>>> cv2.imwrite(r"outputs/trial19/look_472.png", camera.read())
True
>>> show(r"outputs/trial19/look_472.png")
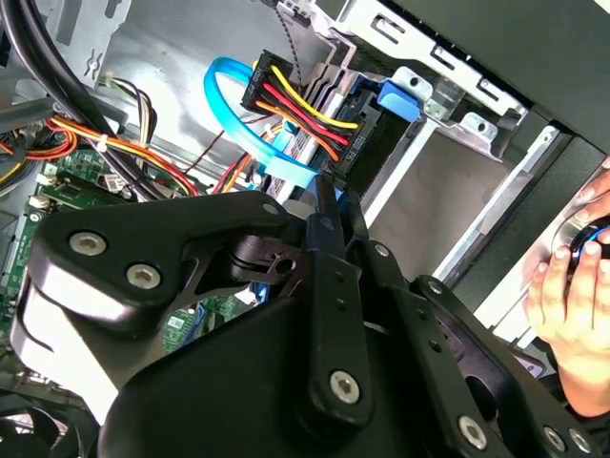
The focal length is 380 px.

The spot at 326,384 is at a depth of 6.3 cm.
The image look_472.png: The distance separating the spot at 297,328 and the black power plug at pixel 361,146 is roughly 9.5 cm.
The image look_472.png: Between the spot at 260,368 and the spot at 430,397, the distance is 3.2 cm.
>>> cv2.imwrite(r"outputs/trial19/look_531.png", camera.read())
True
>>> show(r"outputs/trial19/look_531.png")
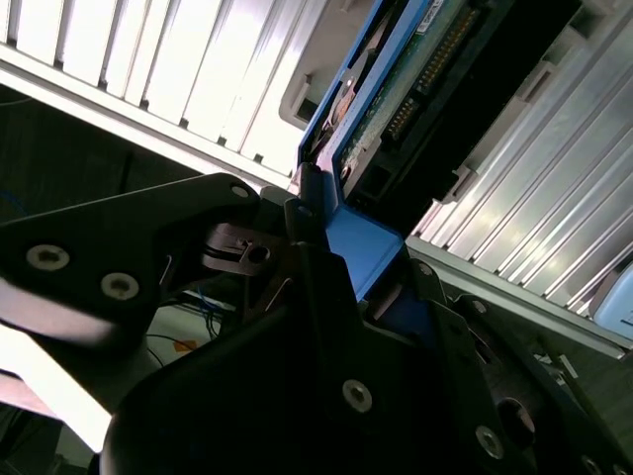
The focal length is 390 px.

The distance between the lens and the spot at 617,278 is 44.7 cm.
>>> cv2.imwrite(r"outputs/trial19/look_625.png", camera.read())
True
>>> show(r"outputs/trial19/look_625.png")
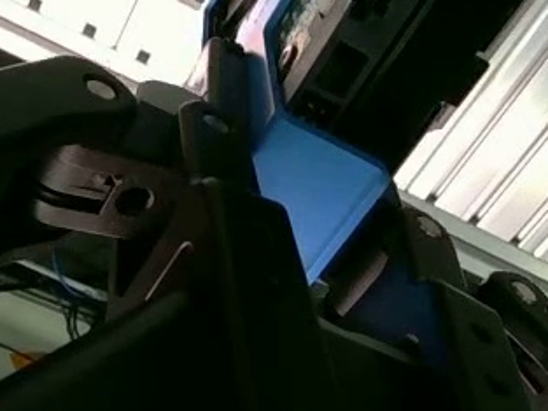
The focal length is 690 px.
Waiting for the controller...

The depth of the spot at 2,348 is 148.4 cm.
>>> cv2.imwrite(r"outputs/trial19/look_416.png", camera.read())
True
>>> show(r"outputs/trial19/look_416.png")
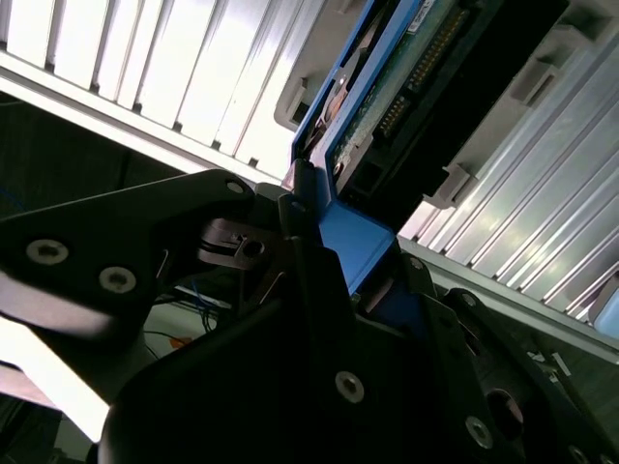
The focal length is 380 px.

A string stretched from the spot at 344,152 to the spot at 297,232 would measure 5.2 cm.
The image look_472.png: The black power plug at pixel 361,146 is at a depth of 15.5 cm.
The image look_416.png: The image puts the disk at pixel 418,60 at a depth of 11.1 cm.
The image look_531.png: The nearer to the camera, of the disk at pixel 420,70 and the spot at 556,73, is the disk at pixel 420,70.
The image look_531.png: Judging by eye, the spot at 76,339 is 6.7 cm from the camera.
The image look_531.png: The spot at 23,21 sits 33.9 cm from the camera.
